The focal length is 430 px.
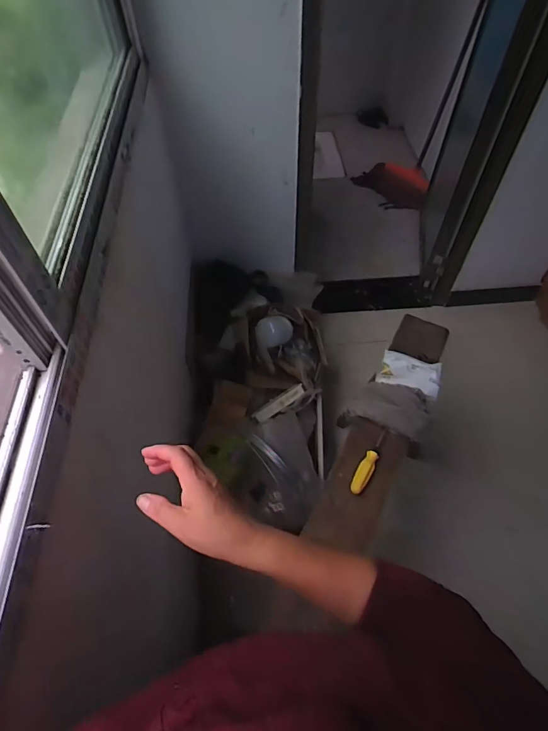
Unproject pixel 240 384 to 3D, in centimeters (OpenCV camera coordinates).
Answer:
(-10.3, 5.8, 132.9)

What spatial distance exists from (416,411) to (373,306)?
2.537 feet

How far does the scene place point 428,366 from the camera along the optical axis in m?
0.885

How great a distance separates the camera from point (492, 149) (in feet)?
3.404

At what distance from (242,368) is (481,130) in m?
0.894

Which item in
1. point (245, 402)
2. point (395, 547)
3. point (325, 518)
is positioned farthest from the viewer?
point (395, 547)

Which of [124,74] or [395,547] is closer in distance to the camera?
[124,74]

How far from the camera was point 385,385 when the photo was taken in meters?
0.943

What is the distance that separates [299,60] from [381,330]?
0.768 m

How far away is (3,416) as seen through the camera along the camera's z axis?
1.715ft

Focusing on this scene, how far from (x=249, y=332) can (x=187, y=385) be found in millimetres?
243

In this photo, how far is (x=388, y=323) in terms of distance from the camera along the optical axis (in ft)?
4.687

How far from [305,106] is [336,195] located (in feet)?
3.394

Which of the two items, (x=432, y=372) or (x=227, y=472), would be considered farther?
(x=227, y=472)

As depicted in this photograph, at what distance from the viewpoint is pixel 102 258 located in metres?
0.668

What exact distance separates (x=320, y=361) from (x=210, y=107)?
2.557 feet

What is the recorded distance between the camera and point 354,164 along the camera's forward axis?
7.186 ft

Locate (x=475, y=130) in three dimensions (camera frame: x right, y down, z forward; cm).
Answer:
(52.2, -60.8, 110.9)

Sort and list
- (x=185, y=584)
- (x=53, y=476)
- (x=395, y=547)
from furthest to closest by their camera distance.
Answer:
(x=395, y=547) > (x=185, y=584) > (x=53, y=476)

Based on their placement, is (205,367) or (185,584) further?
(205,367)

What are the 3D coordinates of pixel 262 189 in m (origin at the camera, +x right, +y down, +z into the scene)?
(-0.033, -0.519, 1.266)

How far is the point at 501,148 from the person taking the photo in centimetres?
101.8

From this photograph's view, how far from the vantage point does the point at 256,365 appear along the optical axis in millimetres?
1286
